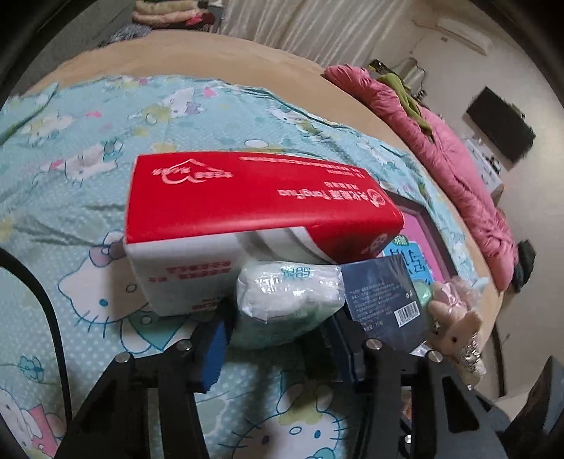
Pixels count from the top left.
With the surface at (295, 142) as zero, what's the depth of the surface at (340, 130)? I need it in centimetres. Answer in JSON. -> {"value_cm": 11.6}
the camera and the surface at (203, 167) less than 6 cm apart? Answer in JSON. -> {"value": false}
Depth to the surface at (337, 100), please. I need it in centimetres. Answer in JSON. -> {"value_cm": 61.7}
